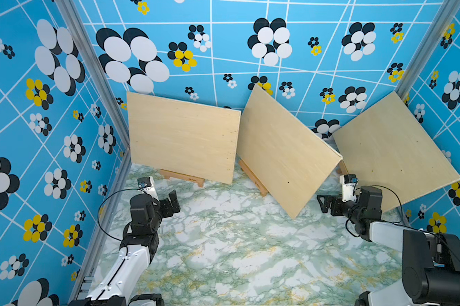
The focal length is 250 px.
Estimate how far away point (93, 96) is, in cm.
97.0
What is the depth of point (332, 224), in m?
0.960
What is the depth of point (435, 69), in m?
0.881
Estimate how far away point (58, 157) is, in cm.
78.7
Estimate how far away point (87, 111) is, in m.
0.944
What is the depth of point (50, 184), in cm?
76.0
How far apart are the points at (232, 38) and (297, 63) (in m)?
0.265
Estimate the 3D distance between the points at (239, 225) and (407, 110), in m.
0.765
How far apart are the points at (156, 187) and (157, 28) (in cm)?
60.4
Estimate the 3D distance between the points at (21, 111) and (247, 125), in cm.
70.7
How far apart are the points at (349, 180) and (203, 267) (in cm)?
57.0
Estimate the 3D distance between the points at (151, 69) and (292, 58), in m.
0.541
